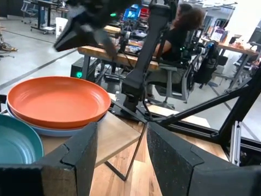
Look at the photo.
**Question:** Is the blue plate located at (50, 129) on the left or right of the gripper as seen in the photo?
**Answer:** left

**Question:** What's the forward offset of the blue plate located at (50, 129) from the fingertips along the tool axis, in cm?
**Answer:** 14.7

